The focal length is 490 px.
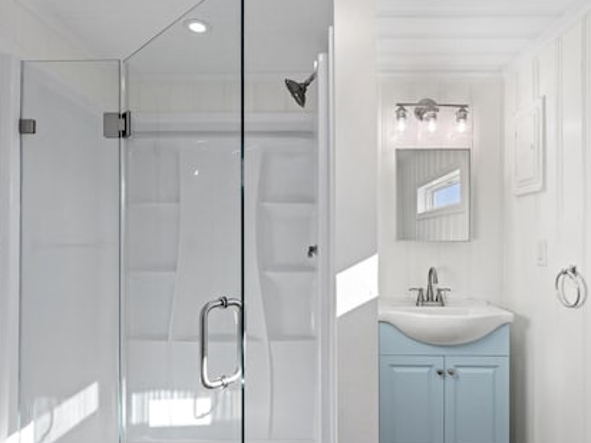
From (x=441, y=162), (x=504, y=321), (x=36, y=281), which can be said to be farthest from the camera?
(x=441, y=162)

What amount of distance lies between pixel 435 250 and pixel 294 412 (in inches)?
56.5

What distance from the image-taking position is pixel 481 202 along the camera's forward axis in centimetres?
303

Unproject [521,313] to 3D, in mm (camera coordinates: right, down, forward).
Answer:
(1263, 514, 2697)

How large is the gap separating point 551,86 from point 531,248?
823 mm

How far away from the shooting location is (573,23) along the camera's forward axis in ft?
7.19

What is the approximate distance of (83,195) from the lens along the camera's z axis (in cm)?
223

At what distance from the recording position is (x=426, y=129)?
120 inches

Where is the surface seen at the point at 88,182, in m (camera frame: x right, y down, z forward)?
(-0.90, -0.17, 2.18)

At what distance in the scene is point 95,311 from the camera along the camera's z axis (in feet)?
7.14

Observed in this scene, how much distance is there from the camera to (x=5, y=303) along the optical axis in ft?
6.33

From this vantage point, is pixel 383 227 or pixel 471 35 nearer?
pixel 471 35

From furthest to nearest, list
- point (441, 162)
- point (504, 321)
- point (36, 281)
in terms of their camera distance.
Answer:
point (441, 162), point (504, 321), point (36, 281)

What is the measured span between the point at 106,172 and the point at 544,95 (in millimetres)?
2098

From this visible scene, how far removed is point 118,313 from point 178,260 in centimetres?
49

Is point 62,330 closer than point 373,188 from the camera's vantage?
No

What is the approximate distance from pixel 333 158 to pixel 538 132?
132 cm

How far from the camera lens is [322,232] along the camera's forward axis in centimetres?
187

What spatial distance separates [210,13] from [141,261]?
2.62ft

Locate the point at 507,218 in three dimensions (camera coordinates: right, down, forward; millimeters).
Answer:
(1286, -16, 2957)

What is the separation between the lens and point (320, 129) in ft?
6.22

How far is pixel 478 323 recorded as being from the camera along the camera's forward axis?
245 cm

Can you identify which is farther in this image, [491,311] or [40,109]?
[491,311]
